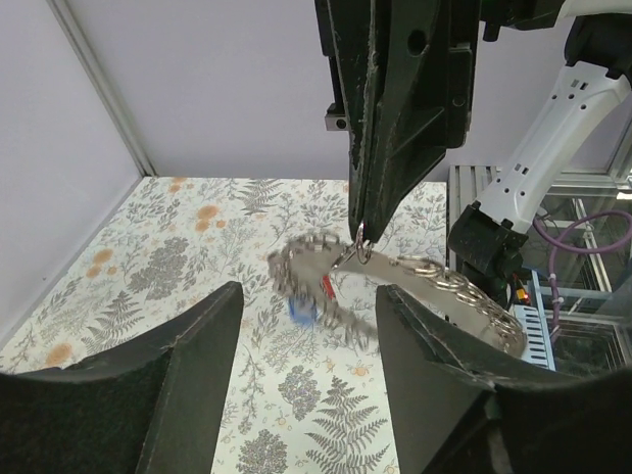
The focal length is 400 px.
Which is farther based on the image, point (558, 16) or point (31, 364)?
point (31, 364)

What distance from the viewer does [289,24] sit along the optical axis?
2.287 ft

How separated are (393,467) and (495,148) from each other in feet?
2.008

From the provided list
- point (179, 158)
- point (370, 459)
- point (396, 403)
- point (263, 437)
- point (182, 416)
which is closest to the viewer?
point (182, 416)

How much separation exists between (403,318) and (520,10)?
0.243m

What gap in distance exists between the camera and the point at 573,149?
0.447 m

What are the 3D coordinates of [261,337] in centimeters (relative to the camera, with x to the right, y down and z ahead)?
(-8.1, 15.1, 59.5)

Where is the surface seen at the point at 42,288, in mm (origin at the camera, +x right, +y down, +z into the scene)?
(-518, 98, 743)

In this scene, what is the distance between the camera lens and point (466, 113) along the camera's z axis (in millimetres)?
194

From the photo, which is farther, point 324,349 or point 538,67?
point 538,67

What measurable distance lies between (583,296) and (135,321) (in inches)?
27.23

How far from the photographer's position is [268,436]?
1.607ft

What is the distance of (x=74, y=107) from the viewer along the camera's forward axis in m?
0.806

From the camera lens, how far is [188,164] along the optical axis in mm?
980

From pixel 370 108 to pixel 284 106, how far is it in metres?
0.690

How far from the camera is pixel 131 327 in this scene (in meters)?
0.644

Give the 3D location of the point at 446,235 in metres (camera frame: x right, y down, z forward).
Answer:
(0.233, -0.003, 0.706)

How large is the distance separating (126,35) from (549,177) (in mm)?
789

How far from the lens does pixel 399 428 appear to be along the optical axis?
112 millimetres

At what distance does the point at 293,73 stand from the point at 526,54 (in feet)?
1.328

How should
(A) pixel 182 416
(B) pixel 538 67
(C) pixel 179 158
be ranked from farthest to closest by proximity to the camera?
(C) pixel 179 158, (B) pixel 538 67, (A) pixel 182 416

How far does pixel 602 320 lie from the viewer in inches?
21.05

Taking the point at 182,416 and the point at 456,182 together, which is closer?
the point at 182,416
